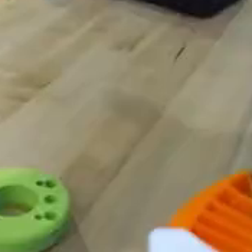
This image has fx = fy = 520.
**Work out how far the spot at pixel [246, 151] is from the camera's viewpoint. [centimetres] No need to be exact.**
51 centimetres

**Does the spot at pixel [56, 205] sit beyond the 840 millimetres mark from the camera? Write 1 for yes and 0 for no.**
0

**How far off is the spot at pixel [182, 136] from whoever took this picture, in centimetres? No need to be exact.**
53 centimetres

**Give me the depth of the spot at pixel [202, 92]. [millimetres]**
606 millimetres

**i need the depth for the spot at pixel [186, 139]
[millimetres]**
523 millimetres

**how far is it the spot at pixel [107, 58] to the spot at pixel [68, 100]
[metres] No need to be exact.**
0.12 metres

